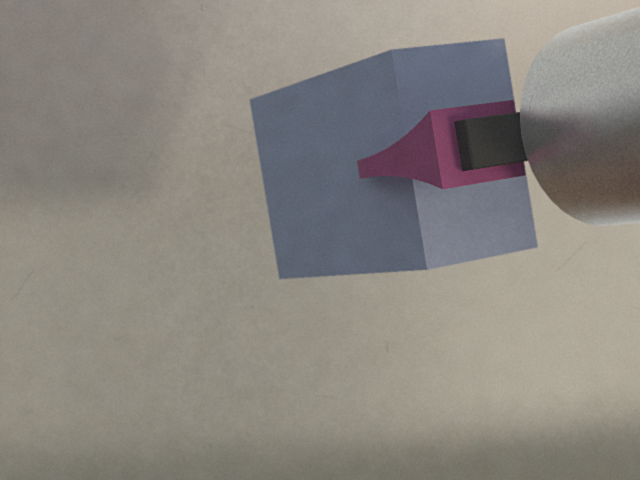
Give me the depth of the block at (378, 209).
Approx. 467 millimetres.
The point at (446, 168) and the point at (378, 149): how much farther off is the second one?
Approx. 83 millimetres.
depth from camera for the point at (213, 356)
Approx. 777 millimetres.
Check which of the point at (267, 253) and the point at (281, 188) is farther from the camera.
The point at (267, 253).
Depth estimate for the point at (336, 259), please.
Approx. 500 millimetres.
What's the as-the-crow-flies distance from the point at (267, 253) to the block at (378, 209)?
Approx. 269 millimetres.
